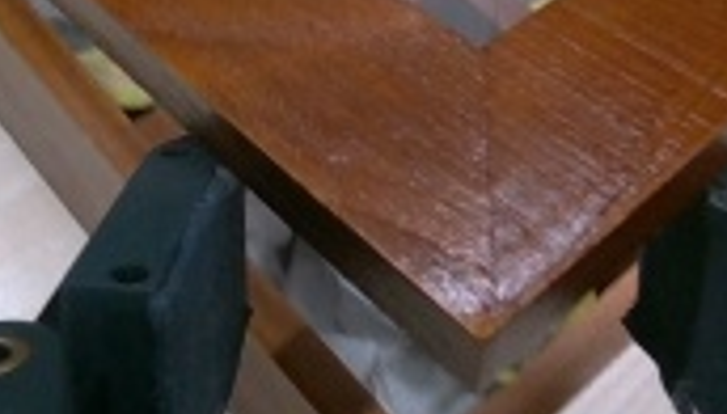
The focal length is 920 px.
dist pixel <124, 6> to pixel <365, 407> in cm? 5.6
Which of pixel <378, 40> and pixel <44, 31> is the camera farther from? pixel <44, 31>
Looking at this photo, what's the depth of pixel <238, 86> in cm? 8.9
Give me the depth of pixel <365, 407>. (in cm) 11.6
